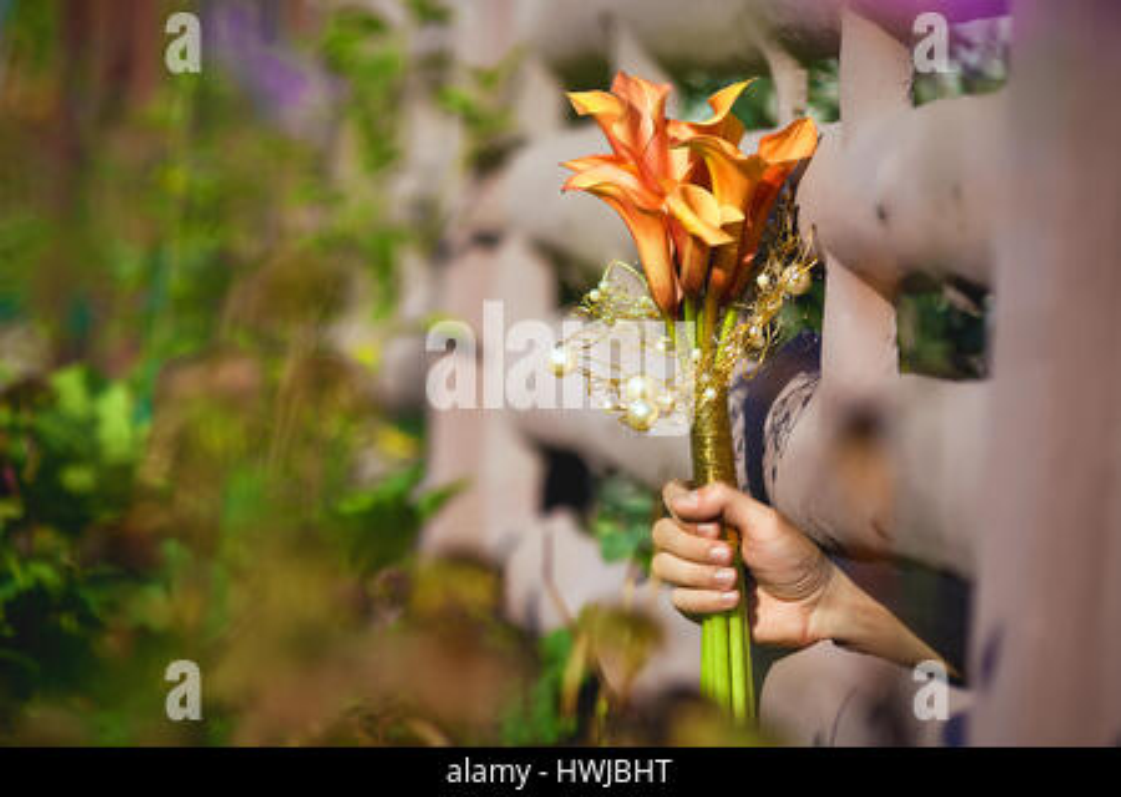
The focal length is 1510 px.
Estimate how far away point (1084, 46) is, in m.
0.657
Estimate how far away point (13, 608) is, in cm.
110.6
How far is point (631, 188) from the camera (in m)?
0.793
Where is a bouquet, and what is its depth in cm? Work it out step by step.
Position in the image: (693, 287)
Opposite edges: (668, 88), (733, 716)
Apparent span = sqrt((733 - 668)^2 + (716 - 88)^2) = 631 px
Real span: about 33.8 cm
Depth = focal length * real span / apparent span = 1510 * 33.8 / 631 = 80.9 cm
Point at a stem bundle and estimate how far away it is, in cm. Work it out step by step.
Position in the image: (731, 623)
Opposite edges: (716, 392), (736, 721)
Apparent span = sqrt((736 - 716)^2 + (721 - 392)^2) = 330 px
Real span: about 17.8 cm
Depth = focal length * real span / apparent span = 1510 * 17.8 / 330 = 81.4 cm
